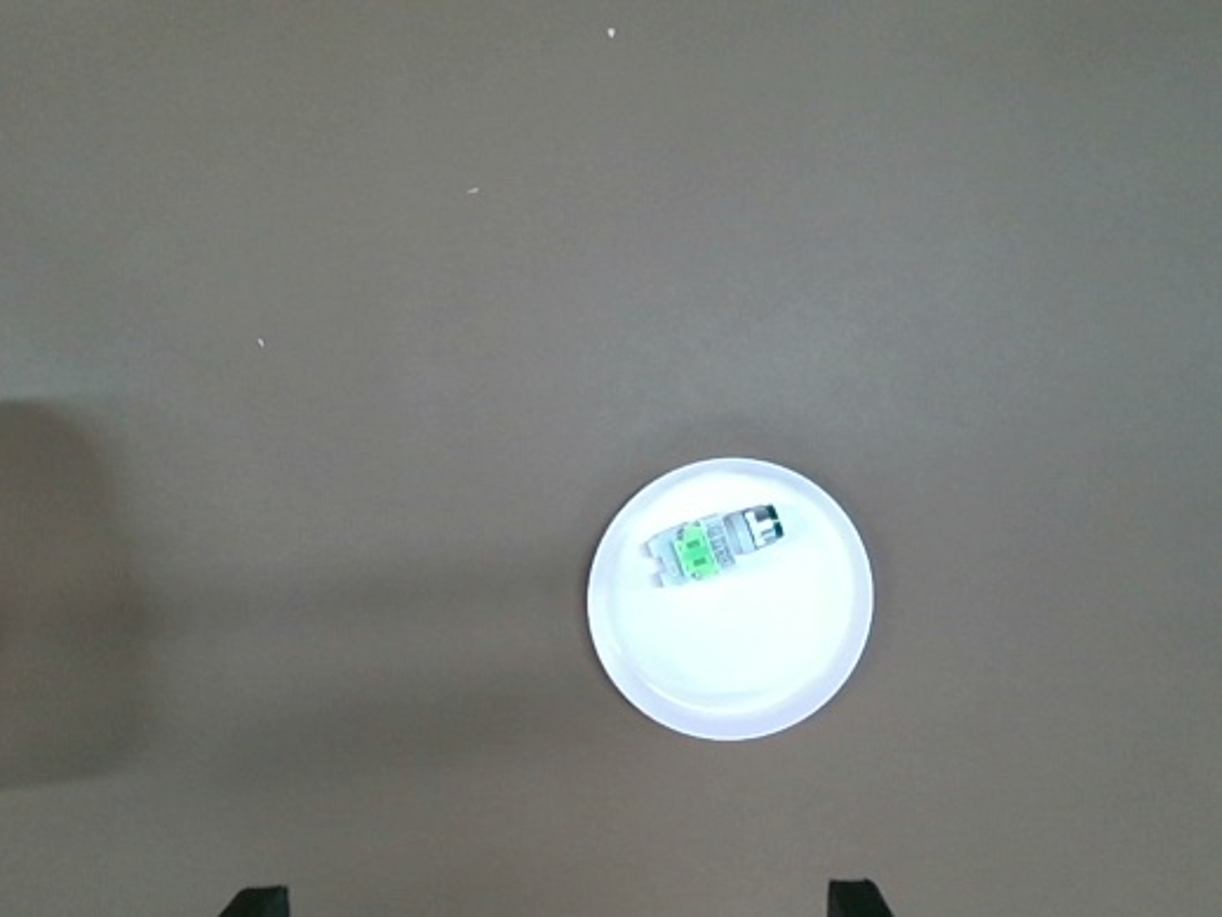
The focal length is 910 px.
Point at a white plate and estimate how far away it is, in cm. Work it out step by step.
Position in the image: (734, 657)
Edges: (588, 599), (873, 599)
Span in the image = 873 - 588 = 285 px
True span ≈ 18.5 cm
Distance from the camera = focal length * true span / span in the image = 910 * 18.5 / 285 = 59.1 cm
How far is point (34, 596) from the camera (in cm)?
60.4
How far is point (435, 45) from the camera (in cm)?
56.1
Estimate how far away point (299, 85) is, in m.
0.564
